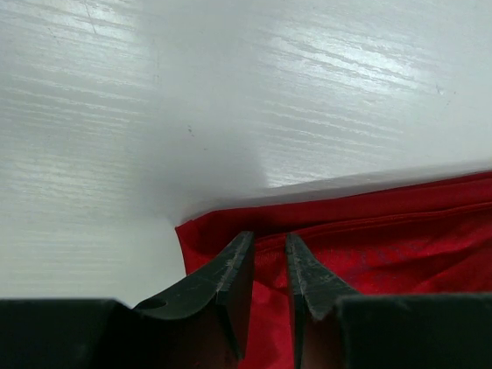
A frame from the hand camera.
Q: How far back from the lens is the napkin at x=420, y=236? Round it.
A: The camera is 0.20 m from the napkin at x=420, y=236.
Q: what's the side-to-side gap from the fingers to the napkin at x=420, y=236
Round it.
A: 0.09 m to the right, approximately.
